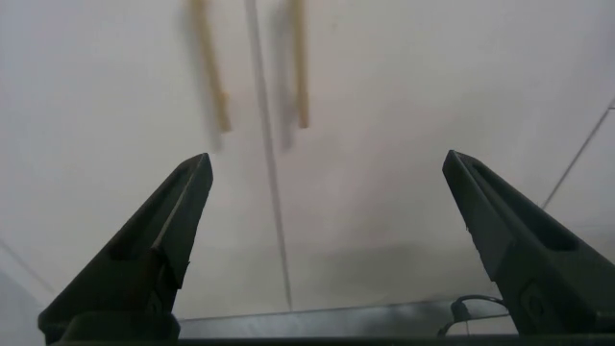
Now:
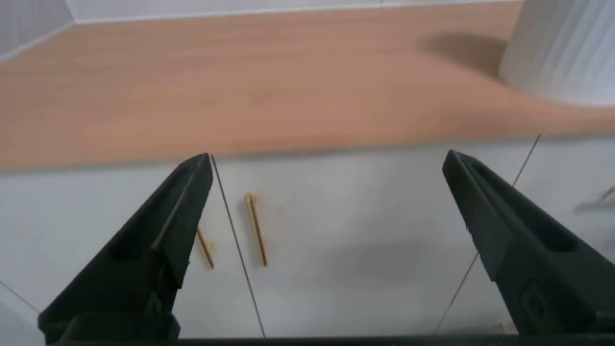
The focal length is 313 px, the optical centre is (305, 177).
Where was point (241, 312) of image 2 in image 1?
[258, 237]
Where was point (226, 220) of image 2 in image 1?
[251, 22]
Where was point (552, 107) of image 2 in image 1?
out of view
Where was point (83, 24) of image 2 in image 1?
out of view
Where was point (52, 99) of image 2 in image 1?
out of view
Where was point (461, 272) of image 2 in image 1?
[562, 173]
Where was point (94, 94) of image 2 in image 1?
out of view
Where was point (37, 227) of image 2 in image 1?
out of view
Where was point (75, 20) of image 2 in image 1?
out of view
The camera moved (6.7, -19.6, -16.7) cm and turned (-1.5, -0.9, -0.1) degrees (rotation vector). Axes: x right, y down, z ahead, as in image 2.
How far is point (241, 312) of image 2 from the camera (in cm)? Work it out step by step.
Same point in image 1: (258, 237)
Lens distortion: small
With the camera's turn undone = (258, 237) rotated by (1.5, 0.9, 0.1) degrees = (263, 228)
Disparity in y = 228 − 312 = -84 px
Pixels from centre = 228 − 177 = 51 px
Depth = (focal length × move down − pixels from centre × move ahead) ÷ disparity = (313 × (-19.6) − 51 × (-16.7)) ÷ (-84) = (-6134.8 − (-851.7)) ÷ (-84) = -5283.1 ÷ (-84) = 62.9 cm
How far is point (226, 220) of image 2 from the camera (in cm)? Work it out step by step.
Same point in image 1: (251, 22)
Lens distortion: small
With the camera's turn undone = (251, 22) rotated by (1.5, 0.9, 0.1) degrees = (256, 12)
Disparity in y = 12 − 220 = -208 px
Pixels from centre = 12 − 177 = -165 px
Depth = (focal length × move down − pixels from centre × move ahead) ÷ disparity = (313 × (-19.6) − (-165) × (-16.7)) ÷ (-208) = (-6134.8 − 2755.5) ÷ (-208) = -8890.3 ÷ (-208) = 42.7 cm
